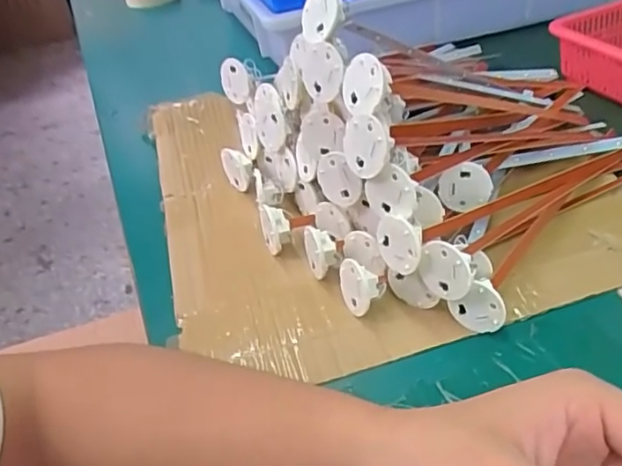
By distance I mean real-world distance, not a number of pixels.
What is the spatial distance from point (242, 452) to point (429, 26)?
0.639m

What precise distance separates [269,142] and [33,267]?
1.692 metres

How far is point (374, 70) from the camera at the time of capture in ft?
1.270

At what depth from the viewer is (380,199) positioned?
38.7 cm

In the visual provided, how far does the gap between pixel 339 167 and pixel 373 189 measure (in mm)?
47

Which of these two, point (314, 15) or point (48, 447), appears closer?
point (48, 447)

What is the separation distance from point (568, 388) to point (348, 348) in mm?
202

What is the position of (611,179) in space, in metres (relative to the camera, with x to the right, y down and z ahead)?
(0.260, -0.046, 0.491)

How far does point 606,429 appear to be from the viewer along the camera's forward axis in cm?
18.7

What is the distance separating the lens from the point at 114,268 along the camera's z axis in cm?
198.3

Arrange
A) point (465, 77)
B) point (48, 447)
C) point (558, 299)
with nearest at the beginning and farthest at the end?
point (48, 447) < point (558, 299) < point (465, 77)

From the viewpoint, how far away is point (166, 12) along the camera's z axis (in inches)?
48.62

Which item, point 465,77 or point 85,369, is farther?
point 465,77

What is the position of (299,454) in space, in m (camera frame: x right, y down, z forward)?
(-0.004, 0.091, 0.240)

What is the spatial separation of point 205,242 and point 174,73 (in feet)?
2.891

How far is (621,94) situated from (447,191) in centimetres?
30.9

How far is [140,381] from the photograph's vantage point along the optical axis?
0.304 meters

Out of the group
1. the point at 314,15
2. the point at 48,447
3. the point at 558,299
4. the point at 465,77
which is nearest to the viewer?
the point at 48,447

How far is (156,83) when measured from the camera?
4.517ft

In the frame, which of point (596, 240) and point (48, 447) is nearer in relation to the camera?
point (48, 447)

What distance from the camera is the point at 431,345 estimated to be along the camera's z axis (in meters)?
0.373

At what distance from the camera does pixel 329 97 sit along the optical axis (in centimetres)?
42.4

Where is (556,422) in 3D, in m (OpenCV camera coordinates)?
(0.084, 0.065, 0.190)
